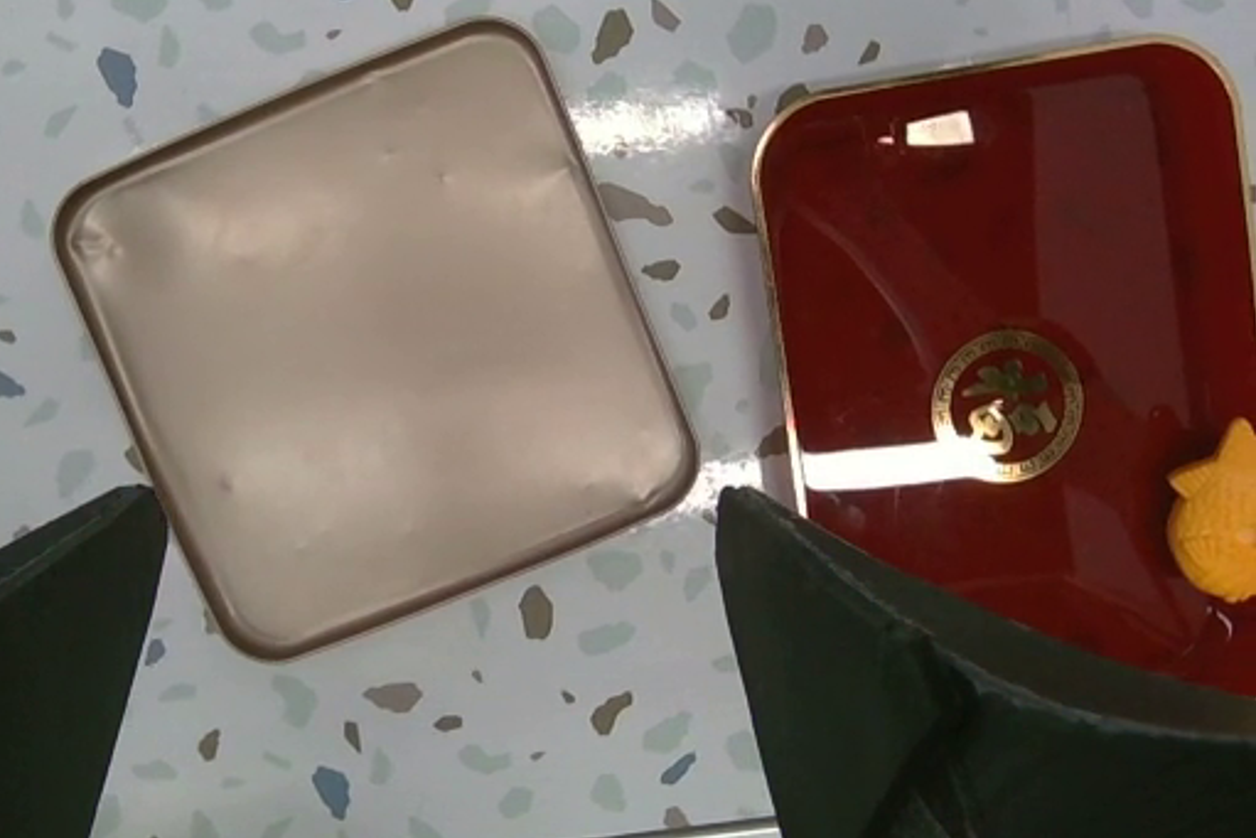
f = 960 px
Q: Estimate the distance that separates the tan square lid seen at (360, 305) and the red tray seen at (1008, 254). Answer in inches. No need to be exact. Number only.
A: 9
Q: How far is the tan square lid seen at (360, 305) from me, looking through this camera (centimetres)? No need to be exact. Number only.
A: 34
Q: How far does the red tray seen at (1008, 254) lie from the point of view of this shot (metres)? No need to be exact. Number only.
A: 0.34
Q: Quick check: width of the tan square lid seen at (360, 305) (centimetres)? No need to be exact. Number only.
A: 18
